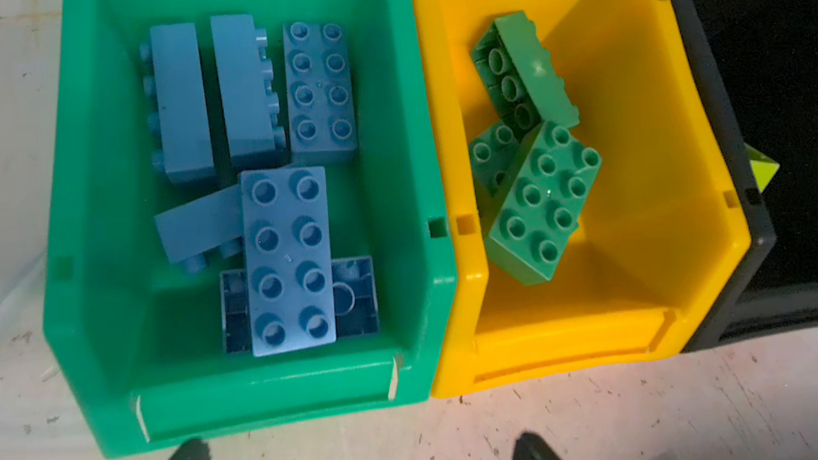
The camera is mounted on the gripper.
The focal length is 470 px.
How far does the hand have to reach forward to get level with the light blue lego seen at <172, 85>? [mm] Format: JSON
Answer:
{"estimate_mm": 137}
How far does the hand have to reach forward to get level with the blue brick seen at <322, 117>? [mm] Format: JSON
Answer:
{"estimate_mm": 152}
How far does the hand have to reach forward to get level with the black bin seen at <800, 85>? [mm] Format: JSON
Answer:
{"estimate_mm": 191}
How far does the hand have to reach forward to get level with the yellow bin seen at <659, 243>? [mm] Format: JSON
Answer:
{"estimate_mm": 116}
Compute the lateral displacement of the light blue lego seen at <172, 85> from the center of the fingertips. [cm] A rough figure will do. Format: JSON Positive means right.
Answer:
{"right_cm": -8}
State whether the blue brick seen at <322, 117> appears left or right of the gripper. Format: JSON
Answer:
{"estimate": "left"}
